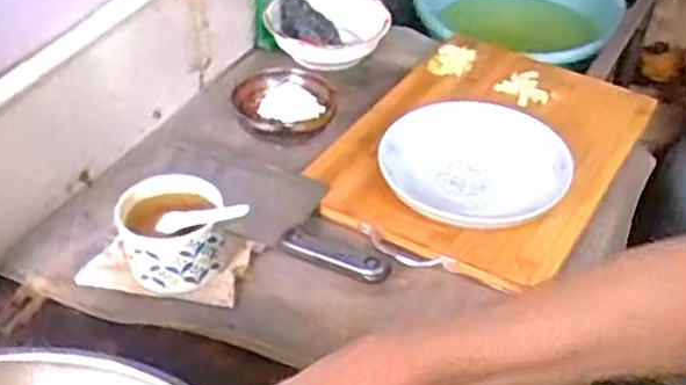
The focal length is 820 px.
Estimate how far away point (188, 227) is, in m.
0.703
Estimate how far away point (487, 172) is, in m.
0.813
